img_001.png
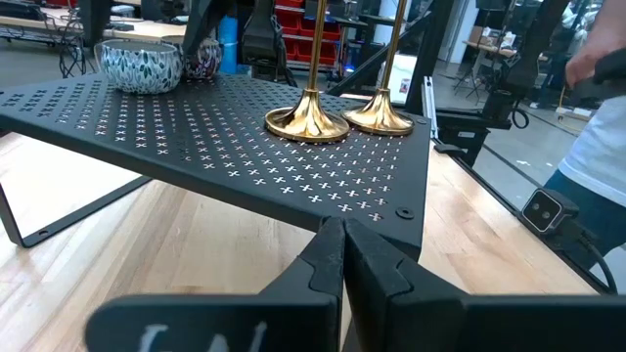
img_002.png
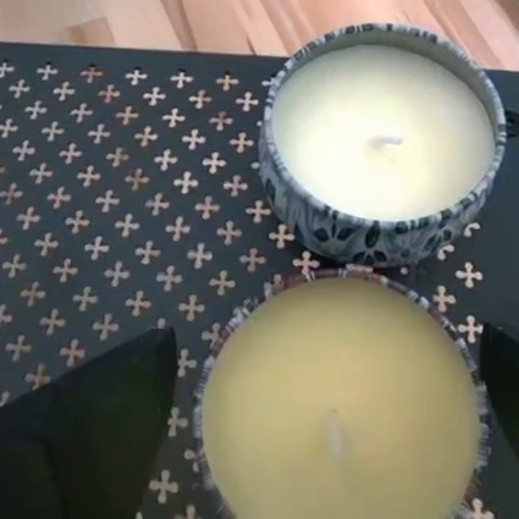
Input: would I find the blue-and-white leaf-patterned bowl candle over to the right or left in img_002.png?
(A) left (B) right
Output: (B)
